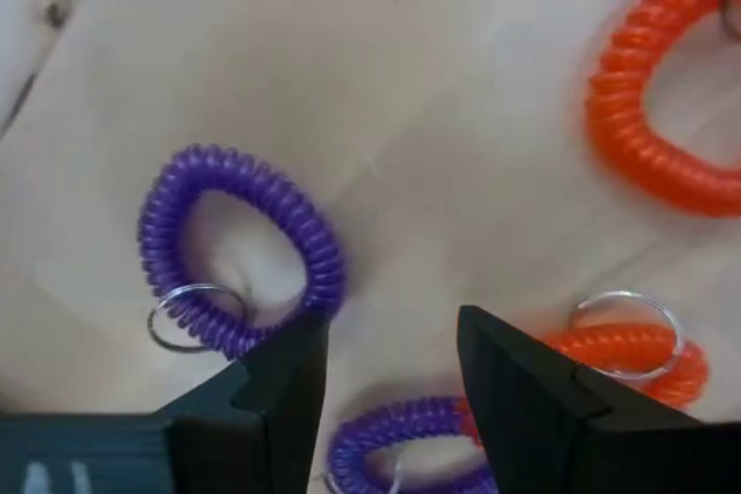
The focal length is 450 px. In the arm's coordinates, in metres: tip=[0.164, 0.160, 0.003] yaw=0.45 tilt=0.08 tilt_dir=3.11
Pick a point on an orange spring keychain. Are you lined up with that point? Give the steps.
Orange spring keychain: at (708, 191)
Spot straight below the gripper: (401, 303)
Gap right in the picture ≈ 0.068 m
Gap up in the picture ≈ 0.034 m
Picture right, in the arm's axes = (cos(yaw), sin(yaw)) = (cos(0.45), sin(0.45)) = (0.900, 0.435)
Picture up, in the arm's axes = (-sin(yaw), cos(yaw)) = (-0.435, 0.900)
Move = gap right · picture right + gap up · picture up = 0.068 · (0.900, 0.435) + 0.034 · (-0.435, 0.900) = (0.046, 0.060) m
New position = tip + move = (0.164, 0.160) + (0.046, 0.060) = (0.210, 0.220) m
Length of the move = √(0.046² + 0.060²) = 0.076 m
Lined up (within 0.02 m)? 0.076 ≥ 0.02, so no
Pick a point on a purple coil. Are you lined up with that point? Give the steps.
Purple coil: at (206, 169)
Spot straight below the gripper: (401, 303)
Gap right in the picture ≈ -0.048 m
Gap up in the picture ≈ 0.038 m
Picture right, in the arm's axes = (cos(yaw), sin(yaw)) = (cos(0.45), sin(0.45)) = (0.900, 0.435)
Picture up, in the arm's axes = (-sin(yaw), cos(yaw)) = (-0.435, 0.900)
Move = gap right · picture right + gap up · picture up = -0.048 · (0.900, 0.435) + 0.038 · (-0.435, 0.900) = (-0.060, 0.013) m
New position = tip + move = (0.164, 0.160) + (-0.060, 0.013) = (0.104, 0.173) m
Length of the move = √((-0.060)² + 0.013²) = 0.061 m
Lined up (within 0.02 m)? 0.061 ≥ 0.02, so no
